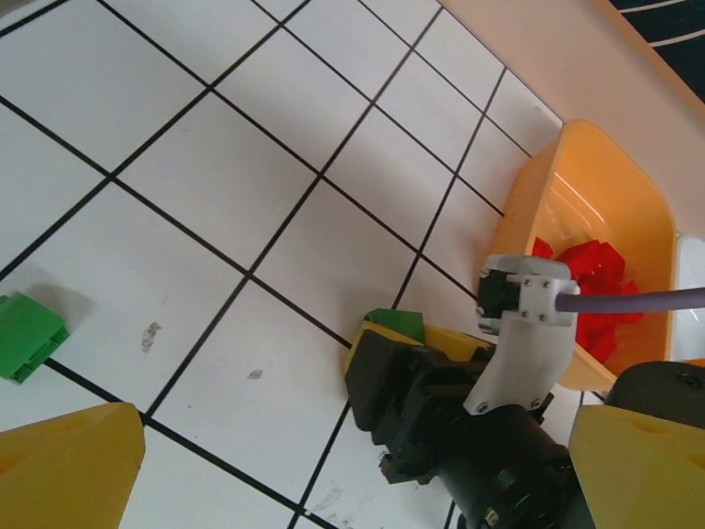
Input: Could you estimate how far point [89, 386] is from the camera? [mm] Digits only.
Output: 219
Input: How far would I have to move to get from the green lego near [397, 324] to point [299, 163] in a straight line? [mm] Digits only.
Output: 138
Input: Which of the green lego near [397, 324] and point [653, 248] is at the greater distance from the camera?
Output: point [653, 248]
Input: In this picture, how far from the camera is point [86, 251]? [mm] Digits only.
Output: 238
Input: Give the depth of point [418, 339] relative to the camera. [mm] Digits only.
Output: 297
Input: From this vantage point, how far off is point [355, 470]? [mm] Digits only.
Output: 268
Input: In this picture, how far from the camera is point [540, 346]? [mm] Digits only.
Output: 196
